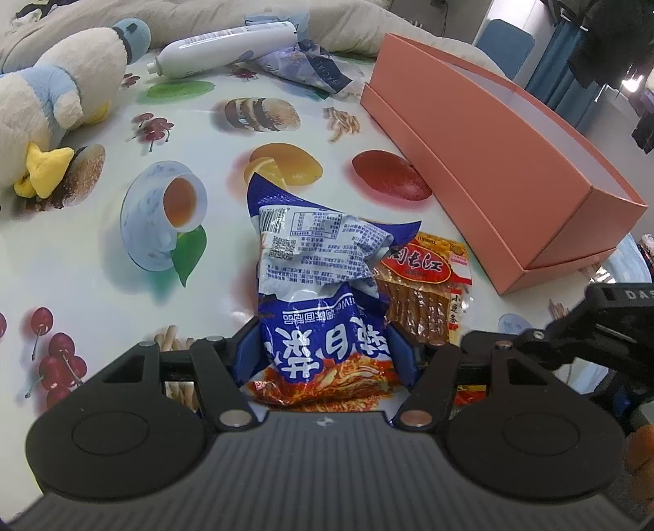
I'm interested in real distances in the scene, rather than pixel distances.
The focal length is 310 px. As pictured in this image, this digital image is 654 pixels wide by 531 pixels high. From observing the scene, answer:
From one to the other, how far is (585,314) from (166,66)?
49.0 centimetres

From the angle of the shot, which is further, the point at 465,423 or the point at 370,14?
the point at 370,14

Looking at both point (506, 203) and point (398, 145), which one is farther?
point (398, 145)

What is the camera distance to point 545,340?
0.341 ft

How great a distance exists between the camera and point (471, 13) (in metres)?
1.32

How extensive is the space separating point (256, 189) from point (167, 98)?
265mm

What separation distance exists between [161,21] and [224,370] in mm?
630

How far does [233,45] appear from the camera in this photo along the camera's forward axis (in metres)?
0.35

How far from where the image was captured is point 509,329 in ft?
0.68

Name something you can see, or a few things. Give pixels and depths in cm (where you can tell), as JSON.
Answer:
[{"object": "plush penguin", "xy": [53, 94]}, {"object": "tablecloth", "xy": [102, 253], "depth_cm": 16.3}, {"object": "blue-grey pouch", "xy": [311, 70], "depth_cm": 37.8}, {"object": "white bottle", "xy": [229, 49], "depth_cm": 34.7}, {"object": "crumpled blue snack bag", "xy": [319, 262], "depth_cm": 14.4}, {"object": "long open pink box", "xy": [491, 135], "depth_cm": 21.4}]

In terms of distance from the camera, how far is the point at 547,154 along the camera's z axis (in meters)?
0.17

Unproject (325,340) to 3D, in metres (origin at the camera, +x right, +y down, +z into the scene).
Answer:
(-0.001, 0.037, 0.130)

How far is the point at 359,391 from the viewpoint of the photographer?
127mm

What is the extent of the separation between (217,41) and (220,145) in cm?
21.4

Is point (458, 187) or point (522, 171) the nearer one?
point (522, 171)

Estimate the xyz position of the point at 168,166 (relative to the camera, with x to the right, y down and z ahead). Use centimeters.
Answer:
(-13.6, -7.7, 22.9)

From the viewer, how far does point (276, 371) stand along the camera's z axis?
0.12 metres

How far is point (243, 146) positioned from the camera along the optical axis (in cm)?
27.0
